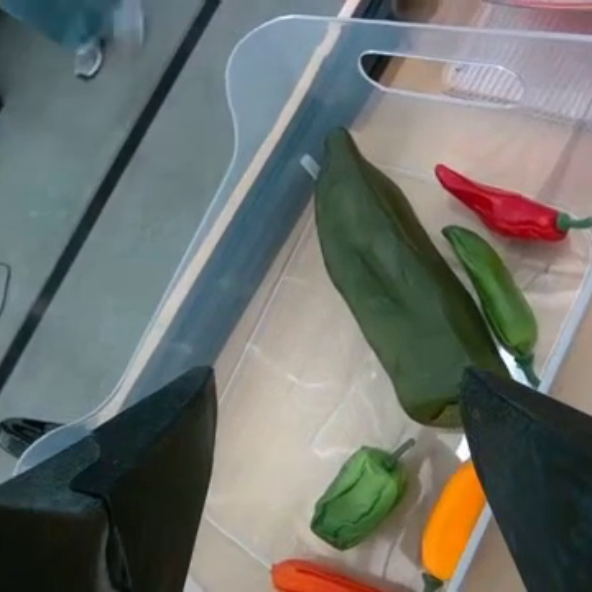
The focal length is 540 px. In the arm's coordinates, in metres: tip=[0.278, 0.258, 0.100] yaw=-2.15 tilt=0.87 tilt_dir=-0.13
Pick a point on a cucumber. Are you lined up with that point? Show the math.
Cucumber: pixel (392, 288)
Going straight down, the gripper lands at: (450, 454)
Offset right in the image ~ -0.005 m
Offset up in the image ~ 0.053 m
Image right, in the arm's axes = (cos(yaw), sin(yaw)) = (cos(-2.15), sin(-2.15)) = (-0.547, -0.837)
Image up, in the arm's axes = (-sin(yaw), cos(yaw)) = (0.837, -0.547)
Move = offset right * image right + offset up * image up = -0.005 * (-0.547, -0.837) + 0.053 * (0.837, -0.547) = (0.047, -0.025) m
New position = tip + move = (0.278, 0.258) + (0.047, -0.025) = (0.325, 0.233) m
Length of the move = sqrt(0.047**2 + (-0.025)**2) = 0.053 m
Lined up (within 0.02 m)? 0.053 >= 0.02, so no
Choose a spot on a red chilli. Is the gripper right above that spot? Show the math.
Red chilli: pixel (507, 208)
Going straight down, the gripper lands at: (450, 454)
Offset right in the image ~ 0.036 m
Offset up in the image ~ 0.086 m
Image right, in the arm's axes = (cos(yaw), sin(yaw)) = (cos(-2.15), sin(-2.15)) = (-0.547, -0.837)
Image up, in the arm's axes = (-sin(yaw), cos(yaw)) = (0.837, -0.547)
Move = offset right * image right + offset up * image up = 0.036 * (-0.547, -0.837) + 0.086 * (0.837, -0.547) = (0.052, -0.077) m
New position = tip + move = (0.278, 0.258) + (0.052, -0.077) = (0.330, 0.181) m
Length of the move = sqrt(0.052**2 + (-0.077)**2) = 0.093 m
Lined up (within 0.02 m)? 0.093 >= 0.02, so no
